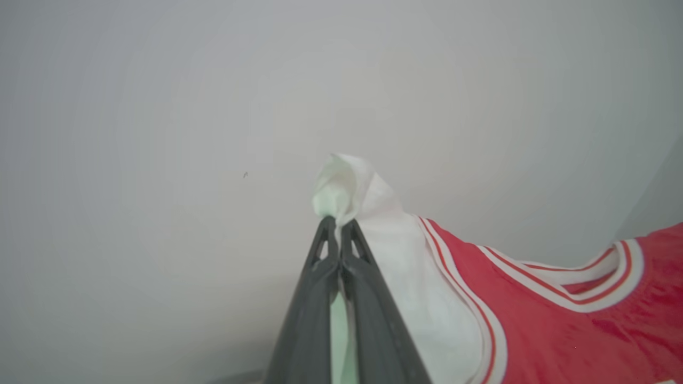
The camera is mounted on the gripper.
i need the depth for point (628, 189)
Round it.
48 centimetres
